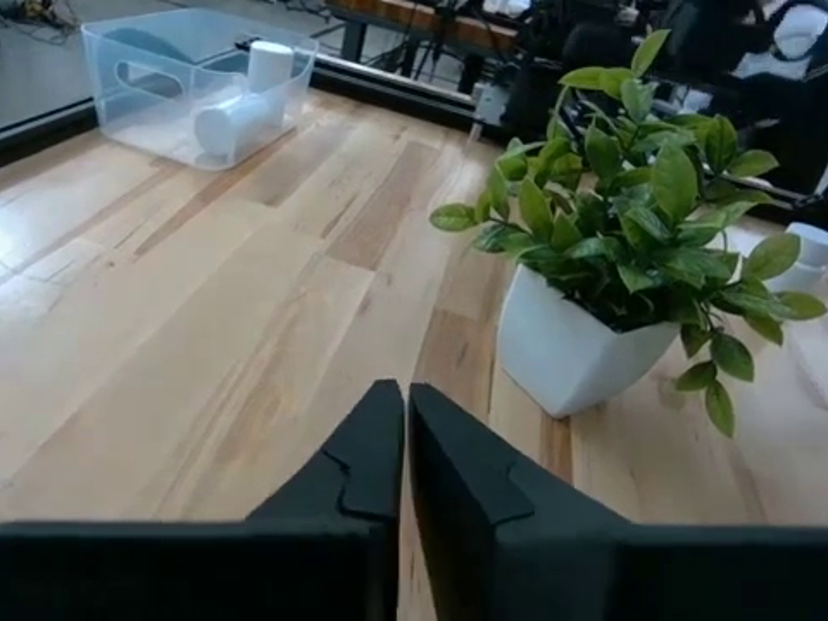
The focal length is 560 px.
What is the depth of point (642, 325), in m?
0.256
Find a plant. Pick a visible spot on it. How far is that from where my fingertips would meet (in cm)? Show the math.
Where the fingertips would meet: pixel (410, 412), depth ≈ 11.0 cm
Plant: pixel (632, 225), depth ≈ 21.9 cm
Ahead = object depth - fingertip depth = 21.9 - 11.0 = 10.9 cm
Right of the fingertips ≈ 9.7 cm
Down from the fingertips ≈ -5.5 cm
Straight-line distance = √(ahead² + right² + down²) = √(10.9² + 9.7² + (-5.5)²) = 15.6 cm
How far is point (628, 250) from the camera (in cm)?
23.6
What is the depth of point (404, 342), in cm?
34.4
